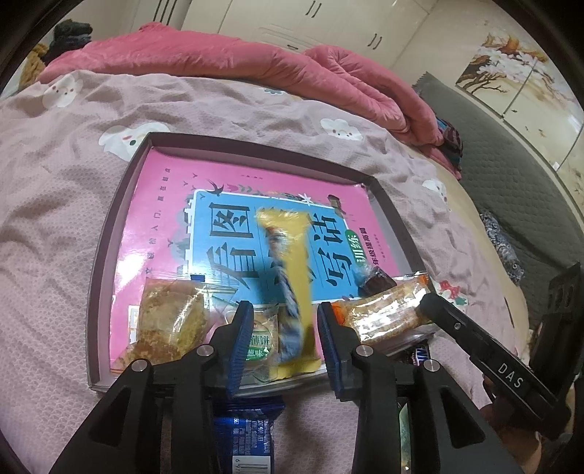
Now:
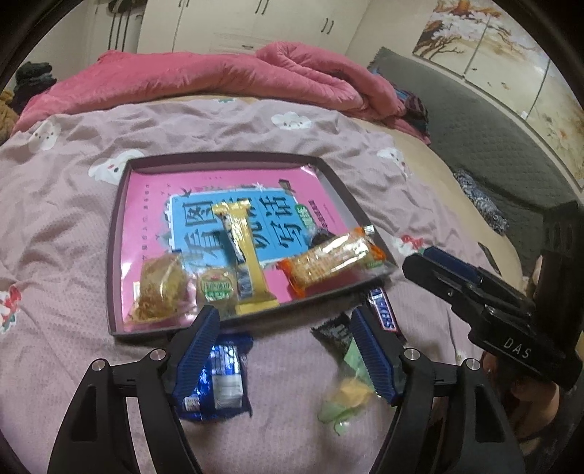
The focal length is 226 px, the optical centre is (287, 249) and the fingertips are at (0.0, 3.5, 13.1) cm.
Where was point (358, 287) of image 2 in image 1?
[410, 347]
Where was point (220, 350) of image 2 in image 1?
[246, 427]
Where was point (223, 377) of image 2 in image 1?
[247, 458]
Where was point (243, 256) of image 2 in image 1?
[290, 291]
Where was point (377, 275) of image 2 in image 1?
[428, 333]
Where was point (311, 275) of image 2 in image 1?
[370, 333]
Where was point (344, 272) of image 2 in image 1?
[405, 331]
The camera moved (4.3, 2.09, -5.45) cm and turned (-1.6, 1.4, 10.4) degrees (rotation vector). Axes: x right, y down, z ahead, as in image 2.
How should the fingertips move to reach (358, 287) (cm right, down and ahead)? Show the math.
Same point in image 1: (410, 347)
Lens distortion: too large to triangulate
Depth: about 22.5 cm
Right of the camera: about 7.4 cm
Down from the camera: about 3.9 cm
Offset = (right, down, depth) - fingertips = (7.4, 3.9, 22.5) - (0.0, 3.5, 13.1) = (7.4, 0.4, 9.4) cm
Between the fingers? no
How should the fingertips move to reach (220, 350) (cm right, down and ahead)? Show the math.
Same point in image 1: (246, 427)
Lens distortion: too large to triangulate
Depth: about 15.0 cm
Right of the camera: about -4.9 cm
Down from the camera: about 7.5 cm
Offset = (right, down, depth) - fingertips = (-4.9, 7.5, 15.0) - (0.0, 3.5, 13.1) = (-4.9, 4.0, 1.9) cm
Between the fingers? no
